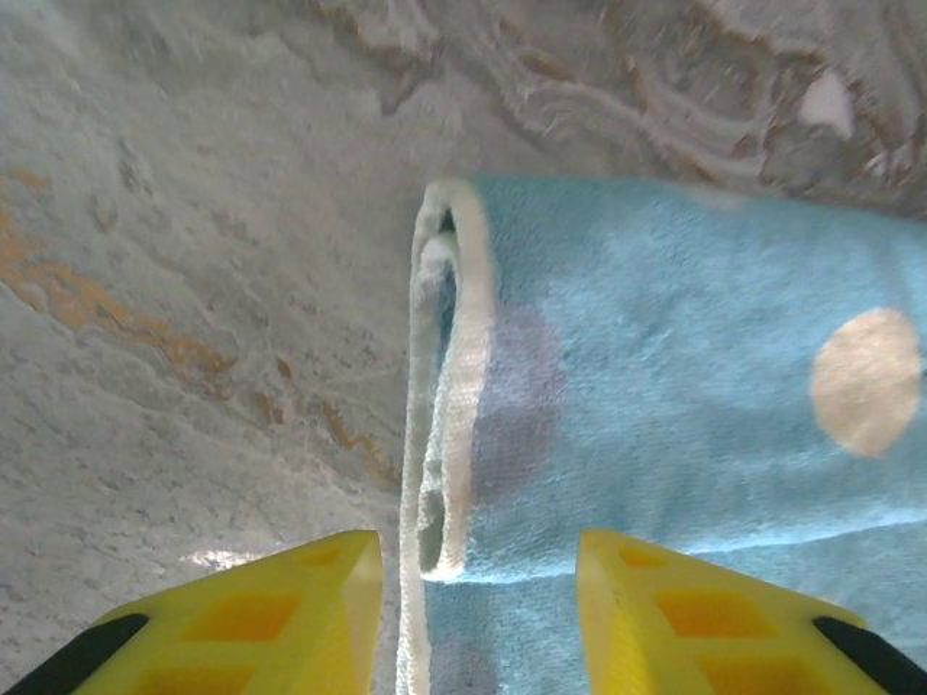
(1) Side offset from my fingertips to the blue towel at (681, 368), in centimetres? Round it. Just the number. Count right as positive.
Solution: 5
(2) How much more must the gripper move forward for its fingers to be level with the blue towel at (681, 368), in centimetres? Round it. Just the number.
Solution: 6
